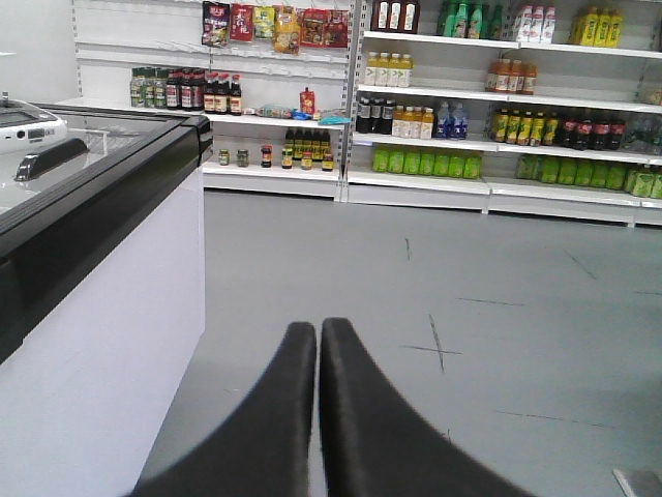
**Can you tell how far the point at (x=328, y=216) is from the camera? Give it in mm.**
Its depth is about 2947 mm.

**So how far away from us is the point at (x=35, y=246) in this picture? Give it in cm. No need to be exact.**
The depth is 44 cm.

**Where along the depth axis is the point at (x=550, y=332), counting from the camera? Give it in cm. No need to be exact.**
Estimated at 196 cm.

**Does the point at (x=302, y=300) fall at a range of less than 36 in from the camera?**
no

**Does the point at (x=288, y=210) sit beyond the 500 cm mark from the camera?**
no

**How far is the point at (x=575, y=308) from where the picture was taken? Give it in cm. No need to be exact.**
It's roughly 215 cm from the lens.

